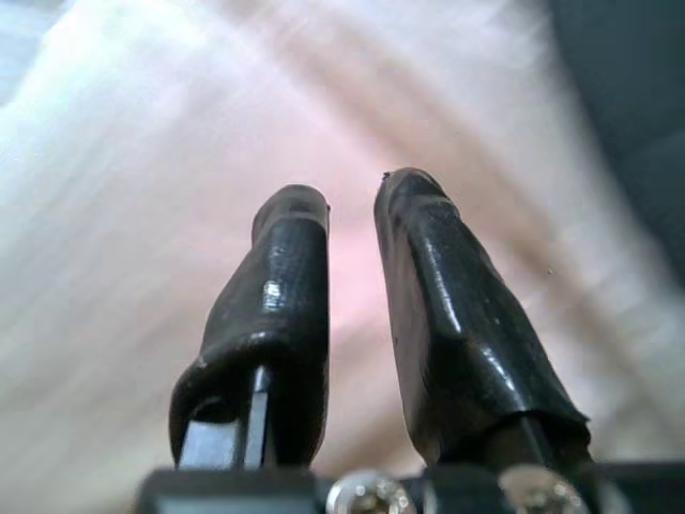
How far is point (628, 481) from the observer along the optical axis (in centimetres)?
5.6

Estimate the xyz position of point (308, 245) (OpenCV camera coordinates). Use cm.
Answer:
(-0.5, -0.1, 6.6)

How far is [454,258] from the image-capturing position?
0.062m

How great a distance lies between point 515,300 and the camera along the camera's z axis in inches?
2.48

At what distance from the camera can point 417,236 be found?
0.067 meters

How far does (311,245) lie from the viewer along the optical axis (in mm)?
67

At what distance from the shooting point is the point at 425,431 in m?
0.065

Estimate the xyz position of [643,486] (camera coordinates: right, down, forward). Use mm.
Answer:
(39, 30, 56)

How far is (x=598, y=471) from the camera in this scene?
0.191 ft

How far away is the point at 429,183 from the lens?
0.088 meters

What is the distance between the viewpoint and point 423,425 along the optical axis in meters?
0.065

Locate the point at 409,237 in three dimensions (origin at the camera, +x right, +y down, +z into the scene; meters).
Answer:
(0.011, -0.003, 0.069)
